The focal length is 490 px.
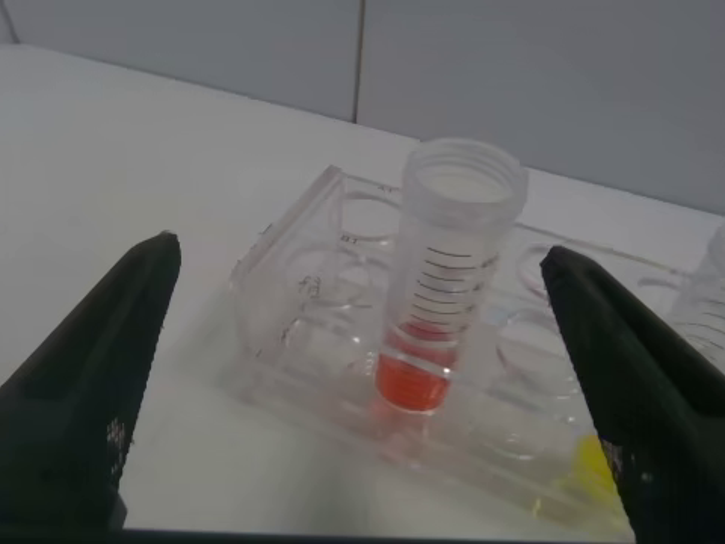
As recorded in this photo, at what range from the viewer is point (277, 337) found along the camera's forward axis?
0.230 m

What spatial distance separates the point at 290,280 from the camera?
0.252 meters

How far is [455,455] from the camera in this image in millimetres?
195

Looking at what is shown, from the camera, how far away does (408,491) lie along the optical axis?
18.5 centimetres

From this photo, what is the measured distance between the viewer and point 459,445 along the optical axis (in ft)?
0.647

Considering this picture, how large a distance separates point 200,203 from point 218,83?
0.177m

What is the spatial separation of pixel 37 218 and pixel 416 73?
0.896 ft

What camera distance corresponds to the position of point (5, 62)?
1.485 ft

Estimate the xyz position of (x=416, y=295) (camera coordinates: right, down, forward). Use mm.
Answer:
(15, 7, 146)

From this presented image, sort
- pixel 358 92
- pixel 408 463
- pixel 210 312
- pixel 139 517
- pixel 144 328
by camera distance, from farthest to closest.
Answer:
pixel 358 92, pixel 210 312, pixel 408 463, pixel 139 517, pixel 144 328

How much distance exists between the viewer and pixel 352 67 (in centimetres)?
37.5

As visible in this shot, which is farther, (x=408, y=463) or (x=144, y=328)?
(x=408, y=463)

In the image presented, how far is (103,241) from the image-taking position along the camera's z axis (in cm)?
27.3

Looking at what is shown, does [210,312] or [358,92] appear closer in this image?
[210,312]

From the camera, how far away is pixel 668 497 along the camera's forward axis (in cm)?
8.0

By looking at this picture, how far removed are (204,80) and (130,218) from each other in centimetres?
20.0

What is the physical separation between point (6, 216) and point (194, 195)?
0.114 m

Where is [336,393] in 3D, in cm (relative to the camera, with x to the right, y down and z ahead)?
(-1.2, 5.2, 21.0)

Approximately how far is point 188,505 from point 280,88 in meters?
0.338

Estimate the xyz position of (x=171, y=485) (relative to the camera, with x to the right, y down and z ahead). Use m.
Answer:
(-0.072, 0.080, 0.176)

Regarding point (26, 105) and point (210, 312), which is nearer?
point (210, 312)

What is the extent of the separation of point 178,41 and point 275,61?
9.7 cm

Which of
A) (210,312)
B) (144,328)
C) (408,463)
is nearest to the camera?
(144,328)
